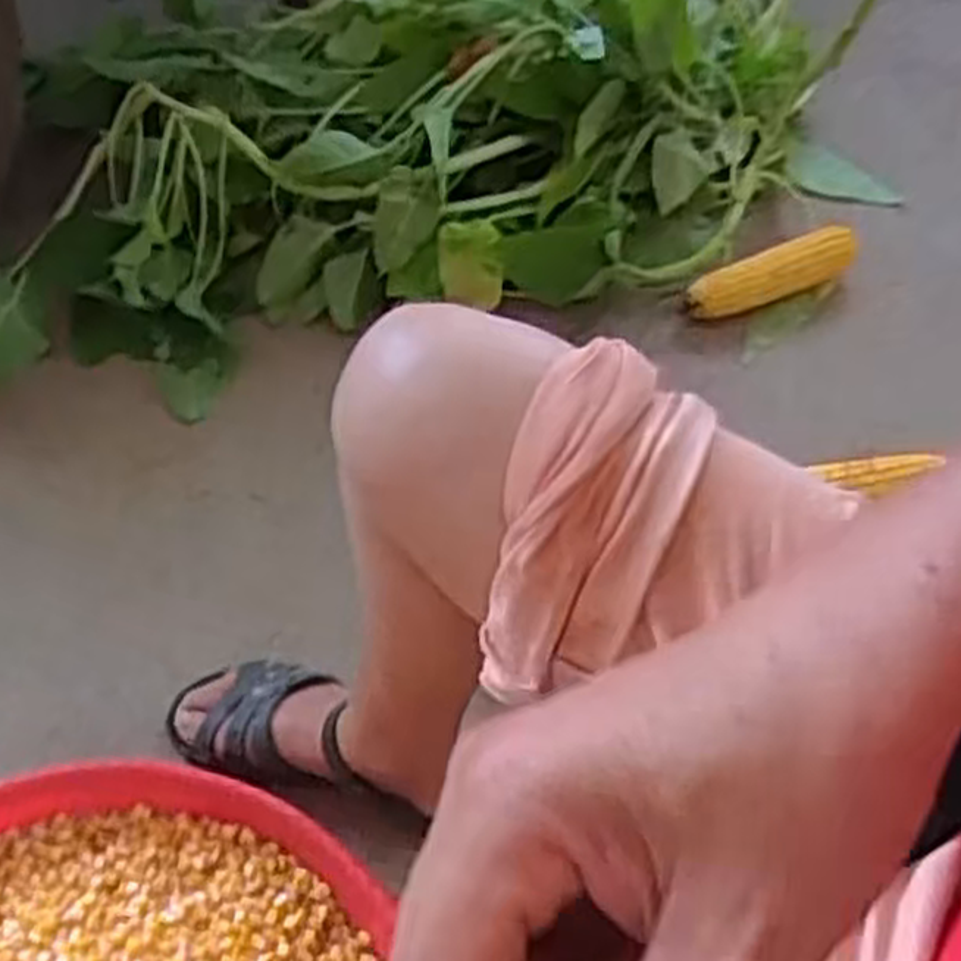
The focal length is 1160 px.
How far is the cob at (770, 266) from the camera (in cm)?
114.6
